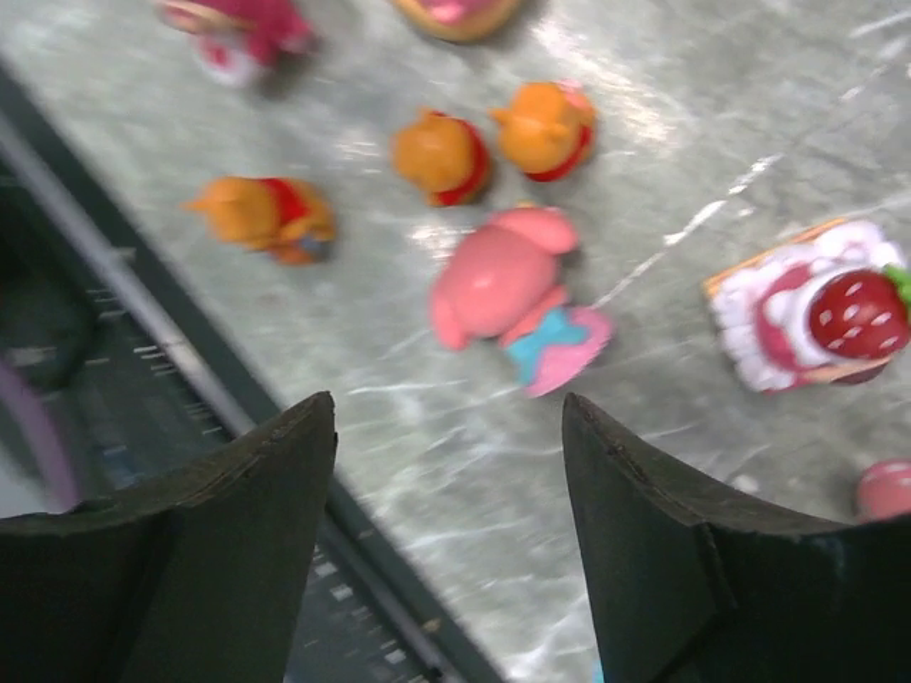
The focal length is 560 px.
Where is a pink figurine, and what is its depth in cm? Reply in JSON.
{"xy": [498, 288], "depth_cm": 18.2}
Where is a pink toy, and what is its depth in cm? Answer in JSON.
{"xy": [884, 491], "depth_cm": 15.8}
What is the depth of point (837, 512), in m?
0.194
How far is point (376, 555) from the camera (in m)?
0.272
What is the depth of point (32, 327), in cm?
28.4
